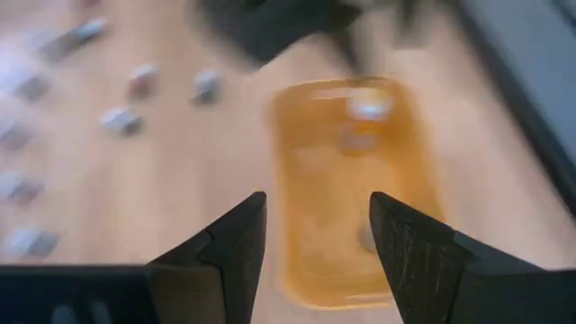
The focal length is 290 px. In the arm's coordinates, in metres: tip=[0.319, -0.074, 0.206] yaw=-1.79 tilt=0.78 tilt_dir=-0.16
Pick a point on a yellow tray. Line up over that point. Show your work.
Yellow tray: at (333, 273)
Going straight down, the gripper lands at: (308, 260)
Gap right in the image ~ 0.026 m
Gap up in the image ~ -0.012 m
Image right, in the arm's axes = (cos(yaw), sin(yaw)) = (cos(-1.79), sin(-1.79)) = (-0.217, -0.976)
Image up, in the arm's axes = (-sin(yaw), cos(yaw)) = (0.976, -0.217)
Move = gap right * image right + gap up * image up = 0.026 * (-0.217, -0.976) + (-0.012) * (0.976, -0.217) = (-0.017, -0.023) m
Goal = tip + move = (0.319, -0.074) + (-0.017, -0.023) = (0.302, -0.097) m
Distance to move = sqrt((-0.017)**2 + (-0.023)**2) = 0.029 m
Already lined up (within 0.02 m)? 0.029 >= 0.02, so no
